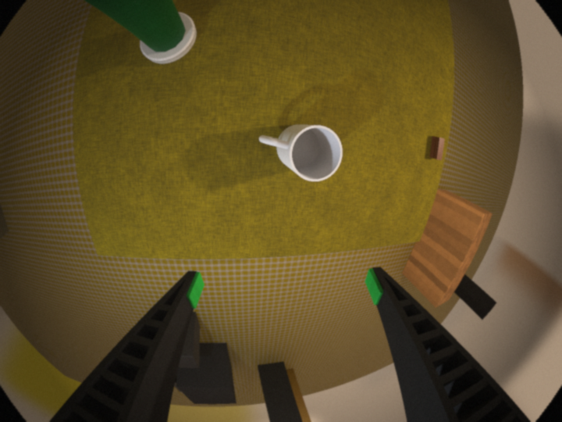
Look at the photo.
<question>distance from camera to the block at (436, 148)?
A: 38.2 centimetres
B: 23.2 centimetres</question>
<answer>A</answer>
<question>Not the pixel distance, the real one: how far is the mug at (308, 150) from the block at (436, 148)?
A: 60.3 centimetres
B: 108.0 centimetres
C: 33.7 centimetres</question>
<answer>C</answer>
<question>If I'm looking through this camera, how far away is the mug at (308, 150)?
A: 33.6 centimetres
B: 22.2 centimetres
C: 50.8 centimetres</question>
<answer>A</answer>
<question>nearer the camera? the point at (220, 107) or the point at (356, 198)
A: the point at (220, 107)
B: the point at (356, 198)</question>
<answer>A</answer>
